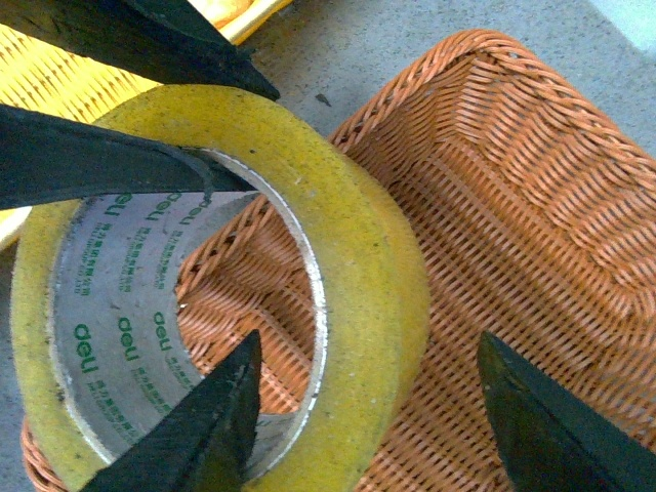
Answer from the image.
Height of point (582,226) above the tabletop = 1.8 centimetres.
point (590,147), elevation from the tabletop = 5.8 centimetres.
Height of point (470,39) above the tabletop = 6.5 centimetres.
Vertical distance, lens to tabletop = 26.8 centimetres.
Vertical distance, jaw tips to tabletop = 16.5 centimetres.
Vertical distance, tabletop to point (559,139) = 4.8 centimetres.
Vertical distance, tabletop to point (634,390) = 3.0 centimetres.
